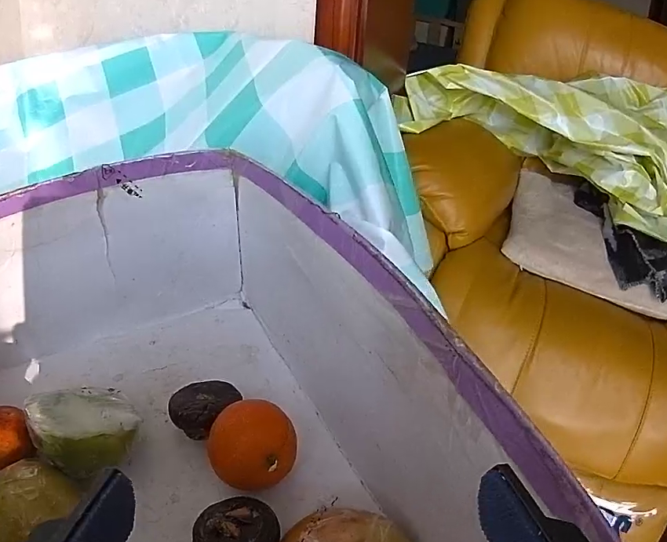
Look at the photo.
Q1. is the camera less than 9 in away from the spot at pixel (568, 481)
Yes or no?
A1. yes

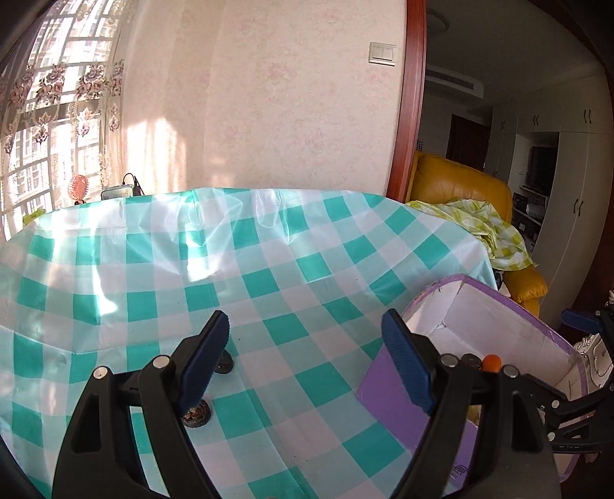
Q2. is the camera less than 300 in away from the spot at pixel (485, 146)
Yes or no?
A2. yes

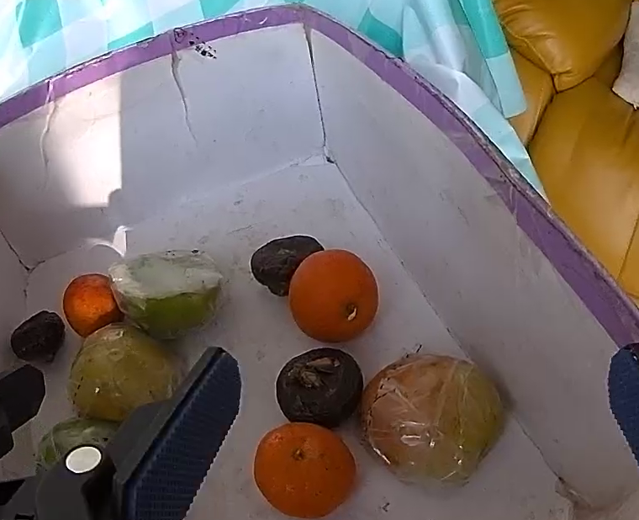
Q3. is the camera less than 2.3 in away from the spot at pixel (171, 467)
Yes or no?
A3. no

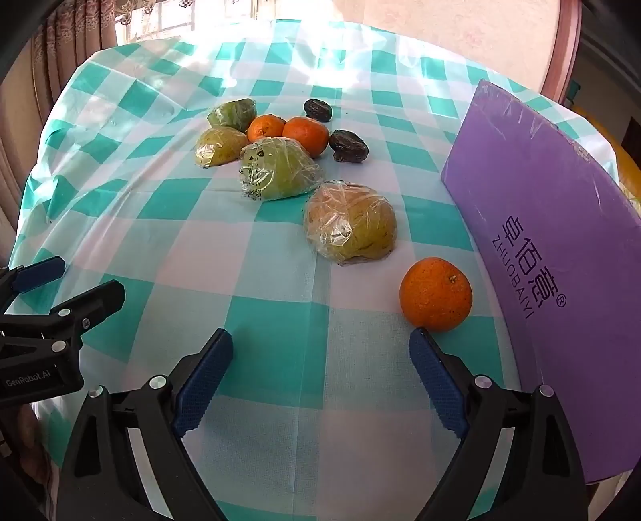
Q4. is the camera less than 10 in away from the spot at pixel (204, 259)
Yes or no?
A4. yes

